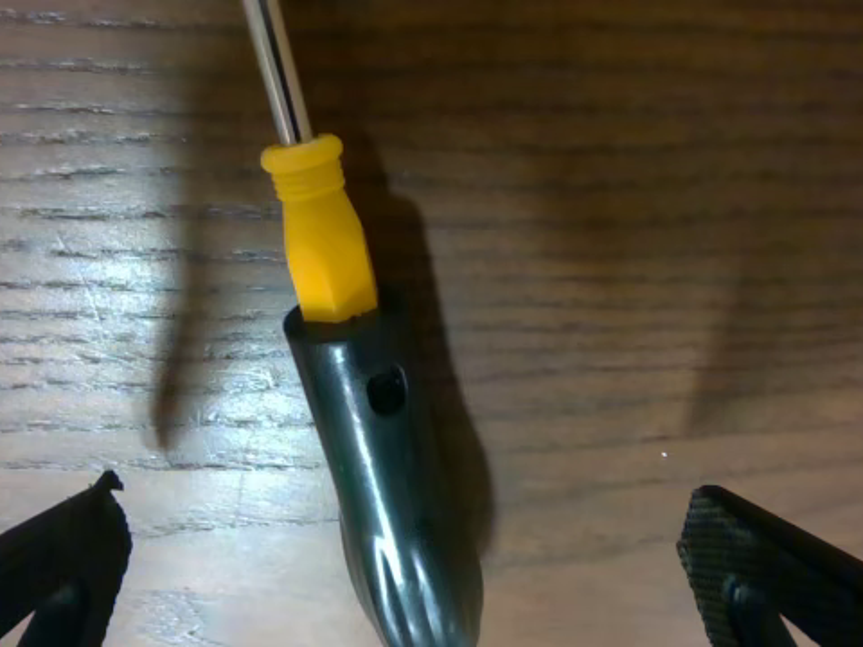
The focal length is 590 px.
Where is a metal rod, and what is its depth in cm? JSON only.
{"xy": [283, 87], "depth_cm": 7.4}
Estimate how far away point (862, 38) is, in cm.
7.9
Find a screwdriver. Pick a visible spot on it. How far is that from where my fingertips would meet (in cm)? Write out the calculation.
Where the fingertips would meet: at (398, 535), depth ≈ 9.5 cm
Screwdriver: at (410, 550), depth ≈ 9.5 cm
Forward = object depth - fingertip depth = 9.5 - 9.5 = 0.0 cm
Right of the fingertips ≈ 0.2 cm
Down from the fingertips ≈ 0.2 cm
Distance = √(forward² + right² + down²) = √(0.0² + 0.2² + 0.2²) = 0.3 cm
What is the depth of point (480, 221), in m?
0.089
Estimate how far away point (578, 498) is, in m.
0.116
